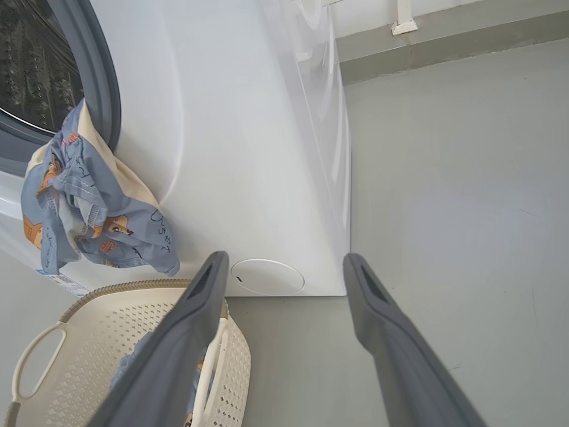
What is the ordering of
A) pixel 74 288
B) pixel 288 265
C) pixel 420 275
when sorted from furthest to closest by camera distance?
pixel 74 288, pixel 420 275, pixel 288 265

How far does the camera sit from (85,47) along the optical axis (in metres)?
0.22

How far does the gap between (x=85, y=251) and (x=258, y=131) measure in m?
0.26

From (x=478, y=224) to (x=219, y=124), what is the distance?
0.43 m

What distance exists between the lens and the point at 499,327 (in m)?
0.35

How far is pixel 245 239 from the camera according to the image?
34.9 centimetres

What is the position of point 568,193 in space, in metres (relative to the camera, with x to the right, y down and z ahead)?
(0.438, -0.031, 0.436)

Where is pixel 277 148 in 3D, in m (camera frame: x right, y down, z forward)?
(-0.005, -0.054, 0.240)

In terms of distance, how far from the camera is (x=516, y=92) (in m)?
0.62

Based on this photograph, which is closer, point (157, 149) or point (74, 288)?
point (157, 149)

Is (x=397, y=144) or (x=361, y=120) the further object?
(x=361, y=120)

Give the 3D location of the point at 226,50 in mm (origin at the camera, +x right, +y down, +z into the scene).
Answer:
(-38, -108, 187)

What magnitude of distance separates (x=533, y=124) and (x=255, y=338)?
64.6 cm

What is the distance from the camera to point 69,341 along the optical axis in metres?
0.41

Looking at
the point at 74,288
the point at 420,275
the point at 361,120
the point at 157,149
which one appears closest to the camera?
the point at 157,149

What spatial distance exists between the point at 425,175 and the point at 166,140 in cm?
47.5

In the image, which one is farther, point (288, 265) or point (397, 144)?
point (397, 144)

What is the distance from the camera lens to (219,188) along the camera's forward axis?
28.8cm

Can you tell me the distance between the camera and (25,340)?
59.4 cm

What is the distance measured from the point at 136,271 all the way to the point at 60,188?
0.758 ft

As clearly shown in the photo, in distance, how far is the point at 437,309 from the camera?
0.39 meters

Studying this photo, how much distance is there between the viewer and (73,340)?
1.358 feet

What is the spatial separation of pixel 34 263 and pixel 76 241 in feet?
0.94
